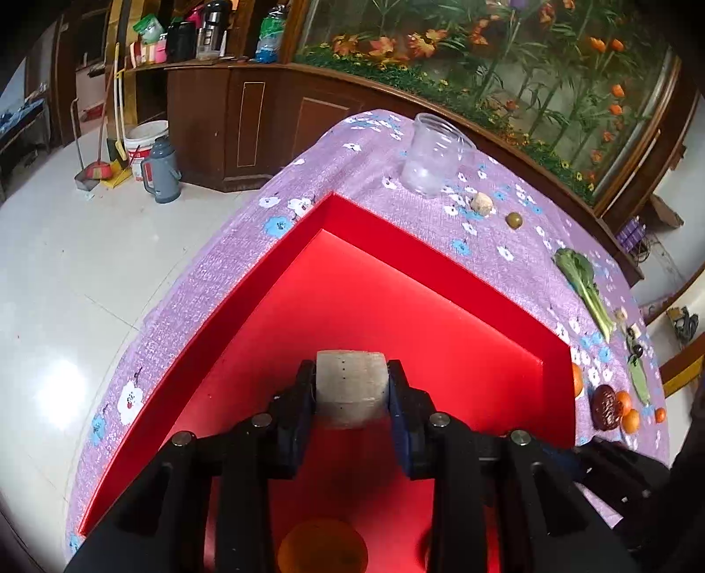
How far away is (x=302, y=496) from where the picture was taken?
0.097 metres

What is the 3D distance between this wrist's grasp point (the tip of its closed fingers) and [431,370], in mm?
58

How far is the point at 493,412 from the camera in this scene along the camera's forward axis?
6.04 inches

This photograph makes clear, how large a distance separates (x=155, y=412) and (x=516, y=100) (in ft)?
4.850

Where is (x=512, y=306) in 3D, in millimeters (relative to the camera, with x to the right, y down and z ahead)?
(120, 7, 176)

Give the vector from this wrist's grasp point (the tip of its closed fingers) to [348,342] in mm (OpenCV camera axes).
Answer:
(-1, -9, 20)

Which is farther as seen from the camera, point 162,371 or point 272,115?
point 272,115

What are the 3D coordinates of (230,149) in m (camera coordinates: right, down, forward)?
(-0.611, -0.745, 1.119)

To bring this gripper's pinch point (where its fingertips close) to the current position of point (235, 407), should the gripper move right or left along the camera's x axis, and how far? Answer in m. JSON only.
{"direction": "left", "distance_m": 0.054}

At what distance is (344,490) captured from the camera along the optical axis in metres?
0.104

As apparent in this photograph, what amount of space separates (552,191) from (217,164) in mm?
1732

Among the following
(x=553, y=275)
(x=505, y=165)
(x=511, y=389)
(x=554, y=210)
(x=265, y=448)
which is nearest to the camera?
(x=265, y=448)

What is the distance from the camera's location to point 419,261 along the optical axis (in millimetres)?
184

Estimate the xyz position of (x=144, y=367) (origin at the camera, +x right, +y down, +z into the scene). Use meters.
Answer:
(-0.111, 0.038, 0.111)

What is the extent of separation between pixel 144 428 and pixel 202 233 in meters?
1.279

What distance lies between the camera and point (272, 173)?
1.336m

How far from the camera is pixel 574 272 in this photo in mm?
305

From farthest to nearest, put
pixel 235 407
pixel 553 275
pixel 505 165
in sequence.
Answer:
pixel 505 165, pixel 553 275, pixel 235 407

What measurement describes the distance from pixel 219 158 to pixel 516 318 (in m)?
1.448

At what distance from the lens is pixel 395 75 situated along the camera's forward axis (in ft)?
2.894

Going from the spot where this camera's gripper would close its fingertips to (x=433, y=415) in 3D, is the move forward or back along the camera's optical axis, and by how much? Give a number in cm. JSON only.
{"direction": "back", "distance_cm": 5.2}

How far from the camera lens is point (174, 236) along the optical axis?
1.067 m

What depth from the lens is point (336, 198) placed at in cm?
17.4

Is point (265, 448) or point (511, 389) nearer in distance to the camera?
point (265, 448)

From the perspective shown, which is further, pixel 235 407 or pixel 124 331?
pixel 124 331

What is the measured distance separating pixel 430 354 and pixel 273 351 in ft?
0.314

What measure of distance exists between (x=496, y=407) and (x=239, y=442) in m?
0.164
